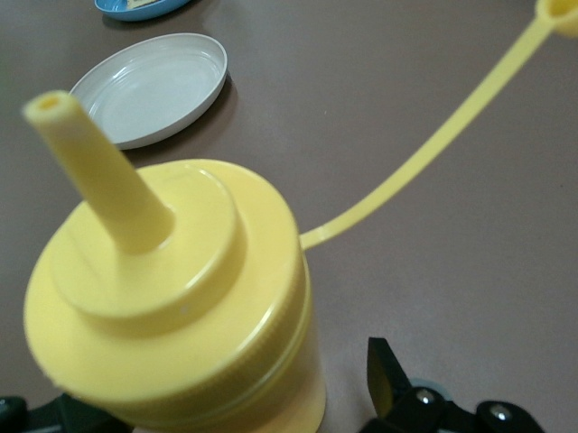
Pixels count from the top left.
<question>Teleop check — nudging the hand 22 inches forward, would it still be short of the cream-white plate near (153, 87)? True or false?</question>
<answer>False</answer>
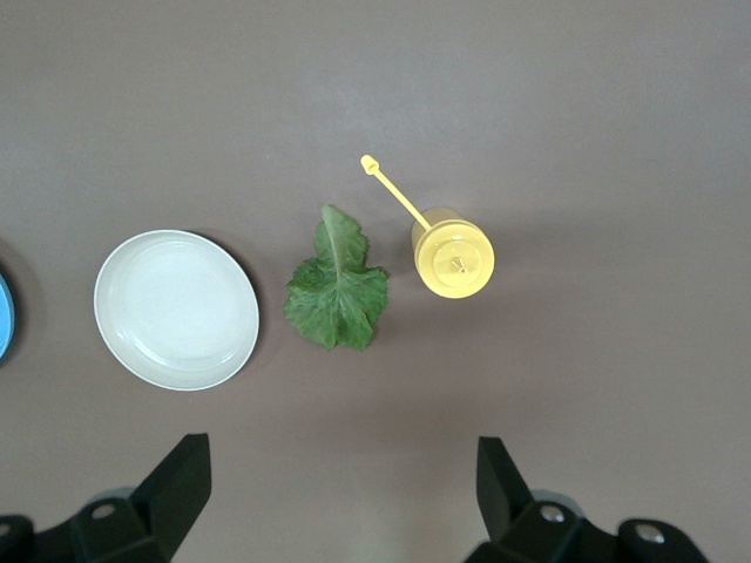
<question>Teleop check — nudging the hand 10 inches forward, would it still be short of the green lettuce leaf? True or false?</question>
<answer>True</answer>
